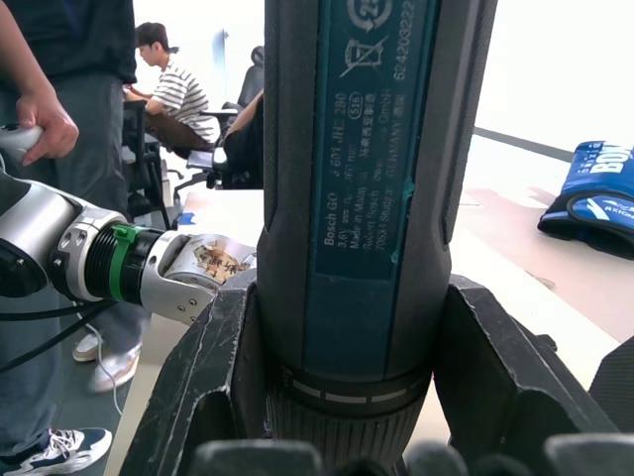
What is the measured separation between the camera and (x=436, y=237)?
6.4 cm

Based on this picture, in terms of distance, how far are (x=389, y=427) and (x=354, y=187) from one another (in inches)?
1.96

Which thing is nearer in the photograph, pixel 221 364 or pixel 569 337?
pixel 221 364

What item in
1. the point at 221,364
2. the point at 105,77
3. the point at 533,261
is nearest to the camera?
the point at 221,364

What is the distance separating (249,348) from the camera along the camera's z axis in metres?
0.07

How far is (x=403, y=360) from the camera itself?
7.2 cm

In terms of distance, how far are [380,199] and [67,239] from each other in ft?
0.90

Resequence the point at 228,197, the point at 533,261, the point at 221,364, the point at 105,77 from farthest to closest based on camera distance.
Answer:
the point at 105,77
the point at 228,197
the point at 533,261
the point at 221,364

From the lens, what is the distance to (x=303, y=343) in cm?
7.1

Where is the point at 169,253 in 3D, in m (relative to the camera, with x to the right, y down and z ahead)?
(-0.100, 0.011, 0.262)

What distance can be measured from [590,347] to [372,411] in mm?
325

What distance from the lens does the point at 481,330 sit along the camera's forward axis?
64 millimetres

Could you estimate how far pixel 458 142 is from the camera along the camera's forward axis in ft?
0.20

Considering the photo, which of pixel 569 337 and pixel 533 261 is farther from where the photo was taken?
pixel 533 261

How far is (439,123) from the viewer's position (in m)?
0.06

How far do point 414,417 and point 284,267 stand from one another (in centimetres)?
4.5

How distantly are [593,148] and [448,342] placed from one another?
724 millimetres

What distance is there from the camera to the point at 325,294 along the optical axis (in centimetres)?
6.6

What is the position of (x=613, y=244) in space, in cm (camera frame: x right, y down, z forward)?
(38.1, 1.0, 50.1)

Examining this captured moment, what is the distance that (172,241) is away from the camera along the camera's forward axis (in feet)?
0.86

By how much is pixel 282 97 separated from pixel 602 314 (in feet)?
1.37

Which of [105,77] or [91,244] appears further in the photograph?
[105,77]

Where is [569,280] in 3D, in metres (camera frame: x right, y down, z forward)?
(0.276, 0.048, 0.428)
